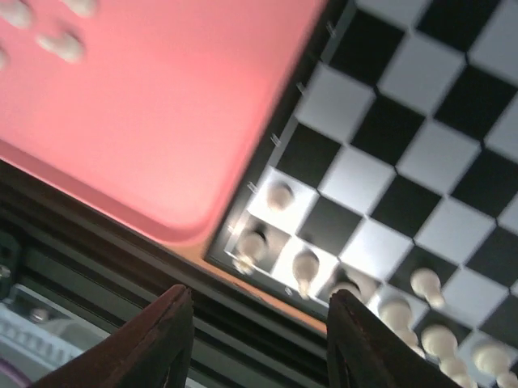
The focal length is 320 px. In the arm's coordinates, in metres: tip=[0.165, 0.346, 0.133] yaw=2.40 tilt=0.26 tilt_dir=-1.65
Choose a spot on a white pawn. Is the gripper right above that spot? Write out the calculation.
White pawn: pixel (425, 282)
Going straight down, the gripper lands at: (291, 209)
Gap right in the picture ~ 0.078 m
Gap up in the picture ~ -0.038 m
Picture right, in the arm's axes = (cos(yaw), sin(yaw)) = (cos(2.40), sin(2.40)) = (-0.737, 0.675)
Picture up, in the arm's axes = (-sin(yaw), cos(yaw)) = (-0.675, -0.737)
Move = gap right * picture right + gap up * picture up = 0.078 * (-0.737, 0.675) + (-0.038) * (-0.675, -0.737) = (-0.032, 0.081) m
New position = tip + move = (0.165, 0.346) + (-0.032, 0.081) = (0.133, 0.427) m
Distance to move = sqrt((-0.032)**2 + 0.081**2) = 0.087 m
Lined up (within 0.02 m)? 0.087 >= 0.02, so no
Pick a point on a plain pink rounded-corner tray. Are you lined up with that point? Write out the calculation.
Plain pink rounded-corner tray: pixel (144, 129)
Going straight down, the gripper lands at: (291, 209)
Gap right in the picture ~ -0.099 m
Gap up in the picture ~ 0.045 m
Picture right, in the arm's axes = (cos(yaw), sin(yaw)) = (cos(2.40), sin(2.40)) = (-0.737, 0.675)
Picture up, in the arm's axes = (-sin(yaw), cos(yaw)) = (-0.675, -0.737)
Move = gap right * picture right + gap up * picture up = -0.099 * (-0.737, 0.675) + 0.045 * (-0.675, -0.737) = (0.043, -0.100) m
New position = tip + move = (0.165, 0.346) + (0.043, -0.100) = (0.208, 0.246) m
Distance to move = sqrt(0.043**2 + (-0.100)**2) = 0.109 m
Lined up (within 0.02 m)? 0.109 >= 0.02, so no
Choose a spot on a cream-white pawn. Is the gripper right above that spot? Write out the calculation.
Cream-white pawn: pixel (63, 46)
Going straight down, the gripper lands at: (291, 209)
Gap right in the picture ~ -0.147 m
Gap up in the picture ~ 0.097 m
Picture right, in the arm's axes = (cos(yaw), sin(yaw)) = (cos(2.40), sin(2.40)) = (-0.737, 0.675)
Picture up, in the arm's axes = (-sin(yaw), cos(yaw)) = (-0.675, -0.737)
Move = gap right * picture right + gap up * picture up = -0.147 * (-0.737, 0.675) + 0.097 * (-0.675, -0.737) = (0.043, -0.171) m
New position = tip + move = (0.165, 0.346) + (0.043, -0.171) = (0.208, 0.175) m
Distance to move = sqrt(0.043**2 + (-0.171)**2) = 0.176 m
Lined up (within 0.02 m)? 0.176 >= 0.02, so no
